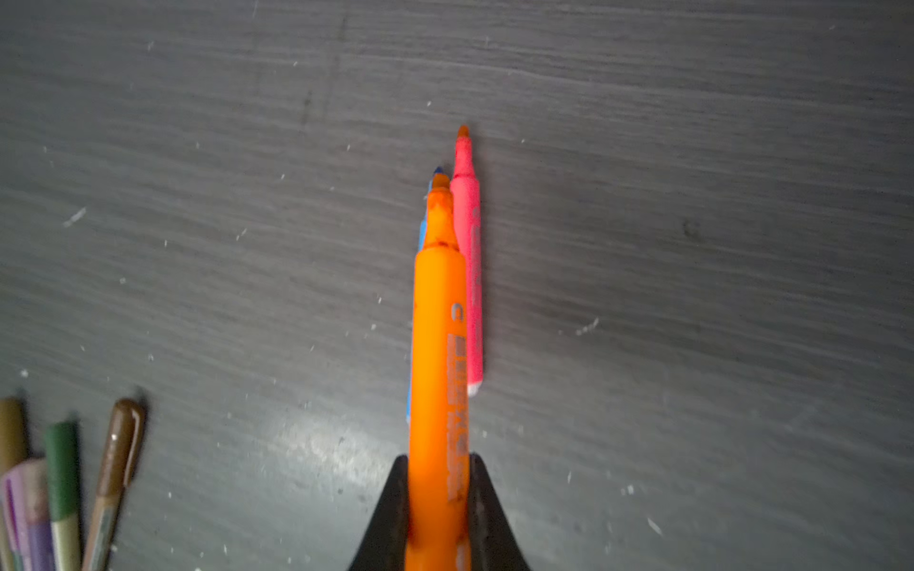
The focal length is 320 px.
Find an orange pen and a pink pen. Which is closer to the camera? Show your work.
Orange pen: at (439, 429), depth ≈ 7.7 cm
Pink pen: at (464, 185), depth ≈ 15.6 cm
Compare the depths: 7.7 < 15.6
Closer: orange pen
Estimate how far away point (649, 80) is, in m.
0.149
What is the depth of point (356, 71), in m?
0.185
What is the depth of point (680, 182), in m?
0.145
